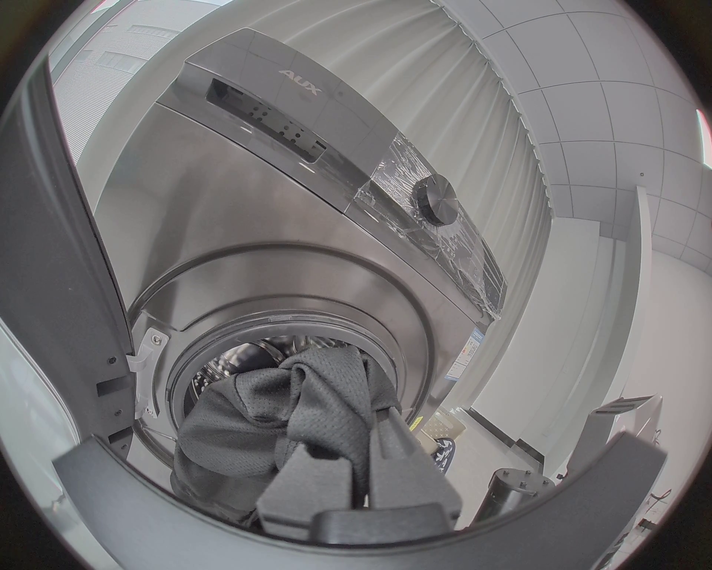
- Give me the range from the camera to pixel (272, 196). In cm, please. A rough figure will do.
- 14 cm
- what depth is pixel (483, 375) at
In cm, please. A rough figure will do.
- 171 cm
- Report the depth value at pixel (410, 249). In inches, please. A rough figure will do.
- 8 in
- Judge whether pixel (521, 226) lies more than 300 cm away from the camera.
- no
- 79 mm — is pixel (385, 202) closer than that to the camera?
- no
